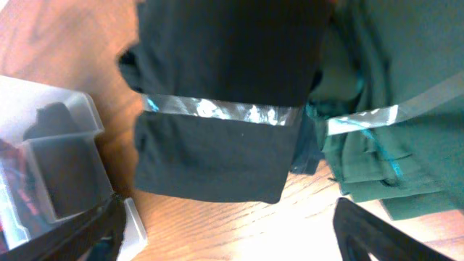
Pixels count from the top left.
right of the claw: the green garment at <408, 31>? Yes
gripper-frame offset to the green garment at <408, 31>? 0.108 m to the right; 0.067 m up; 0.082 m forward
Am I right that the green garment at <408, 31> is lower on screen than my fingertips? No
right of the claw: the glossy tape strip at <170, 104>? No
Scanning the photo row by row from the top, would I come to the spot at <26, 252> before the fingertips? No
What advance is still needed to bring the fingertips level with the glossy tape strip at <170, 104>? Around 0.084 m
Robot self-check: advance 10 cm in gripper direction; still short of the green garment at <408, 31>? No
